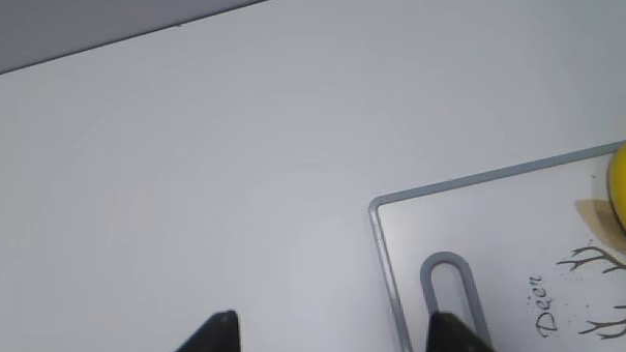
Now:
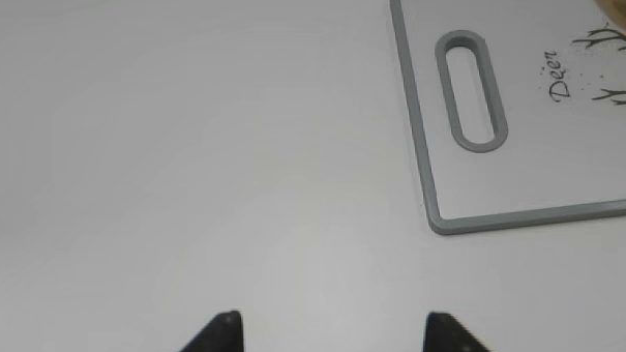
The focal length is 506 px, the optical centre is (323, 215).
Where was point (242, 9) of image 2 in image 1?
[222, 228]
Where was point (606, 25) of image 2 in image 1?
[590, 242]
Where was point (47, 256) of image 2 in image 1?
out of view
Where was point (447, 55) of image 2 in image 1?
[432, 275]
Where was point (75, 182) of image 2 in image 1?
out of view
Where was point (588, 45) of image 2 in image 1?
[572, 267]
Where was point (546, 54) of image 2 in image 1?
[532, 280]
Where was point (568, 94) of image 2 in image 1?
[555, 328]
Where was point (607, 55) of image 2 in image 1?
[592, 279]
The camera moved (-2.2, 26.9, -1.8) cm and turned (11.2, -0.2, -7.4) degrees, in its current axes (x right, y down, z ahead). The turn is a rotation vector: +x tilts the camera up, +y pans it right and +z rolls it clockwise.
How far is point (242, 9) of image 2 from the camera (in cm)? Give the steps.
Same point in image 1: (222, 228)
Lens distortion: small
With the camera's turn undone = (222, 228) rotated by (-11.2, 0.2, 7.4) degrees = (214, 315)
Shift in y = 315 - 9 = 306 px
Pixels from centre = 315 - 215 = 100 px
Depth = (focal length * move down - pixels from centre * move ahead) / shift = (506 * 26.9 - 100 * (-1.8)) / 306 = (13611.4 - (-180)) / 306 = 13791.4 / 306 = 45.1 cm
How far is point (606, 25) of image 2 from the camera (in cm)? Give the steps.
Same point in image 1: (590, 242)
Lens distortion: small
With the camera's turn undone = (590, 242) rotated by (-11.2, 0.2, 7.4) degrees = (590, 380)
Shift in y = 380 - 25 = 355 px
Pixels from centre = 380 - 215 = 165 px
Depth = (focal length * move down - pixels from centre * move ahead) / shift = (506 * 26.9 - 165 * (-1.8)) / 355 = (13611.4 - (-297)) / 355 = 13908.4 / 355 = 39.2 cm
